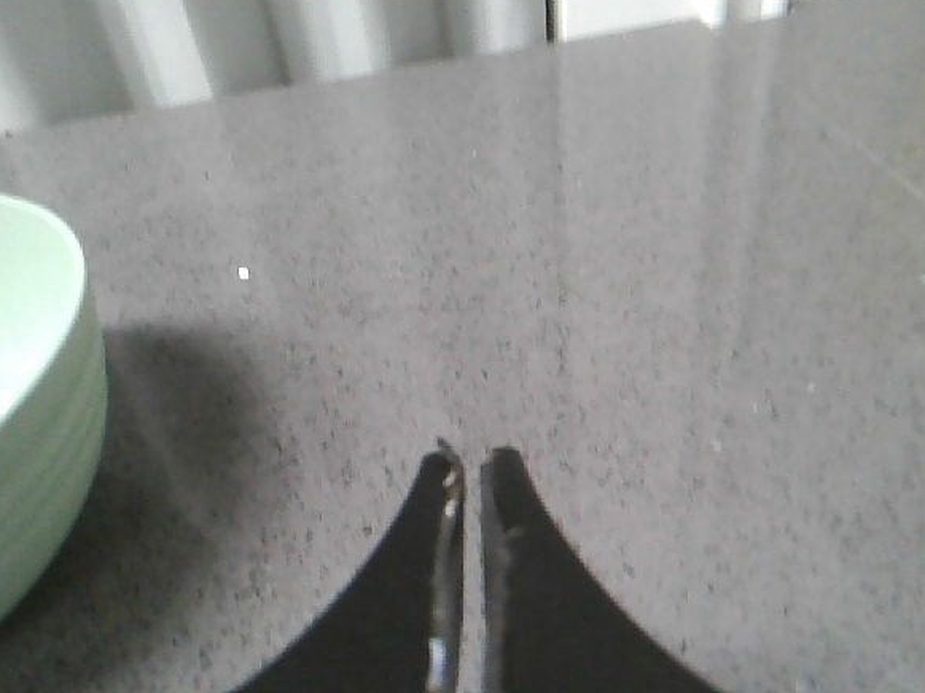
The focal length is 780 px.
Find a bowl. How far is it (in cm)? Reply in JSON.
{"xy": [10, 408], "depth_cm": 19.9}
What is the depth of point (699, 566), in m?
0.246
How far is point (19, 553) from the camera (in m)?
0.220
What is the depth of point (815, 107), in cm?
48.8
